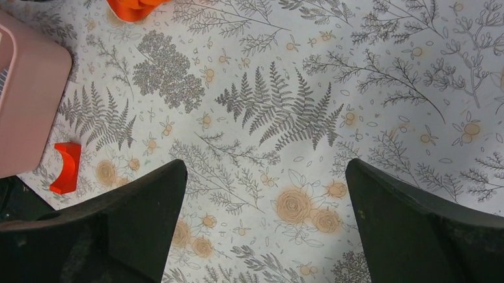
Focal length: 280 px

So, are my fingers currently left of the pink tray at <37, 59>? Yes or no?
No
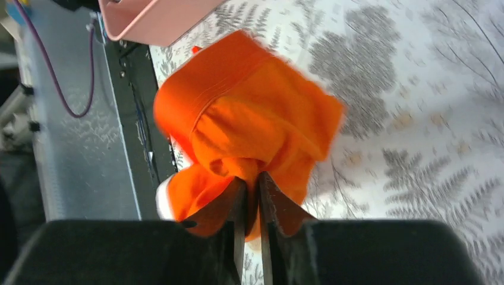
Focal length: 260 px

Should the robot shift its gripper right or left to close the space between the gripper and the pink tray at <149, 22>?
left
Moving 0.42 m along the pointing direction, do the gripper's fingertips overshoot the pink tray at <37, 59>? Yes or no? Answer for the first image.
Yes
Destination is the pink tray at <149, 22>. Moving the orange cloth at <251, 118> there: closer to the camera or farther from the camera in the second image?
farther
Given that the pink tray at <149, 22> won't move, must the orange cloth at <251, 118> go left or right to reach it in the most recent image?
left
